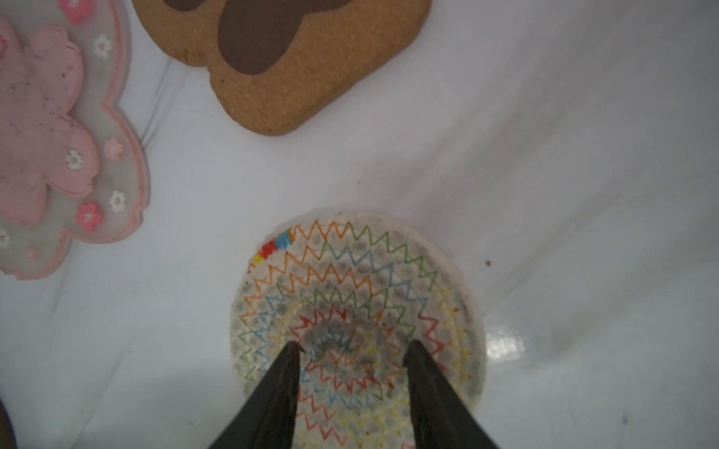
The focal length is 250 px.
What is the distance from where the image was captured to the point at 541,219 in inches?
3.43

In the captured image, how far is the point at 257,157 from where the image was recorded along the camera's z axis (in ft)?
0.348

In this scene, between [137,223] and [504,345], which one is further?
[137,223]

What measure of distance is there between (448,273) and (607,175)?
0.192ft

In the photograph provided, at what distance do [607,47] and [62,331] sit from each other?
274mm

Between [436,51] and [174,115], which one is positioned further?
[174,115]

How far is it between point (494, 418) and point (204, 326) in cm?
13.1

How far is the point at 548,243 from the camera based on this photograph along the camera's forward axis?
0.087 m

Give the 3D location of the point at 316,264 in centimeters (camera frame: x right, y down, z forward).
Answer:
(-1.3, 1.9, 9.8)

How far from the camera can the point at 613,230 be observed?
0.083 metres

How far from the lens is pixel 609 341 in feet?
0.285

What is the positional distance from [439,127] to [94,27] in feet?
0.517

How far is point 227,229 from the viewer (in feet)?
0.370

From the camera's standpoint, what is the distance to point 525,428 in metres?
0.096

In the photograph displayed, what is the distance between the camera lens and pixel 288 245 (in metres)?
0.103

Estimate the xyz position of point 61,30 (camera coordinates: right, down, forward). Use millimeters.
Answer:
(-135, -79, 117)

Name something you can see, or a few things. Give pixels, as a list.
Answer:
- cream rope coaster [350,271]
